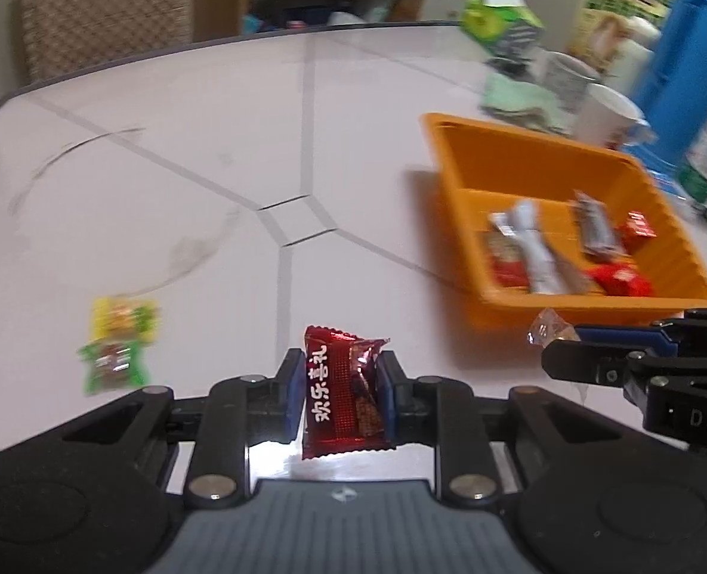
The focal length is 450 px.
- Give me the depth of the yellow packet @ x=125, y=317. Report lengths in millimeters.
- 263 mm
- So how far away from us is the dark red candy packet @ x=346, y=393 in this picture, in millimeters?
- 149 mm
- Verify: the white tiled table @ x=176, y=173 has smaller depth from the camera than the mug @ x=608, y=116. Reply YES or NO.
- YES
